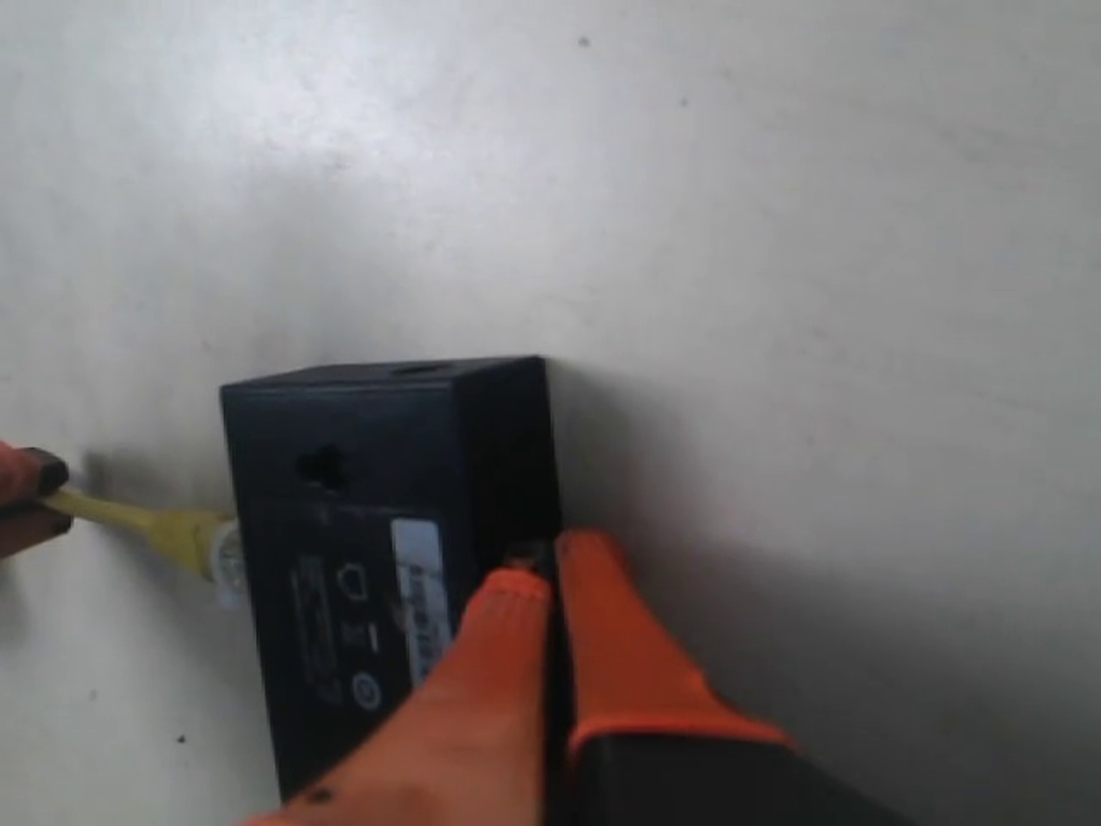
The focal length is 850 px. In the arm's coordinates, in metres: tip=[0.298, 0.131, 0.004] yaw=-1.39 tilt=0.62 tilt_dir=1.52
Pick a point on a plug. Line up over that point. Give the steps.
Plug: pixel (191, 539)
Going straight down, the gripper lands at: (633, 559)
Gap right in the image ≈ -0.087 m
Gap up in the image ≈ -0.012 m (as if seen from straight overhead; perspective puts the point's pixel above the landing spot)
Image right, in the arm's axes = (cos(yaw), sin(yaw)) = (cos(-1.39), sin(-1.39)) = (0.180, -0.984)
Image up, in the arm's axes = (-sin(yaw), cos(yaw)) = (0.984, 0.180)
Move = gap right · image right + gap up · image up = -0.087 · (0.180, -0.984) + (-0.012) · (0.984, 0.180) = (-0.027, 0.083) m
New position = tip + move = (0.298, 0.131) + (-0.027, 0.083) = (0.271, 0.214) m
Length of the move = √((-0.027)² + 0.083²) = 0.087 m
Lined up before moving (within 0.02 m)? 0.087 ≥ 0.02, so no
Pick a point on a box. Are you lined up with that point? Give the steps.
Box: pixel (346, 518)
Going straight down, the gripper lands at: (633, 559)
Gap right in the image ≈ -0.028 m
Gap up in the image ≈ 0.011 m
Image right, in the arm's axes = (cos(yaw), sin(yaw)) = (cos(-1.39), sin(-1.39)) = (0.180, -0.984)
Image up, in the arm's axes = (-sin(yaw), cos(yaw)) = (0.984, 0.180)
Move = gap right · image right + gap up · image up = -0.028 · (0.180, -0.984) + 0.011 · (0.984, 0.180) = (0.006, 0.030) m
New position = tip + move = (0.298, 0.131) + (0.006, 0.030) = (0.304, 0.161) m
Length of the move = √(0.006² + 0.030²) = 0.031 m
Lined up (within 0.02 m)? 0.031 ≥ 0.02, so no
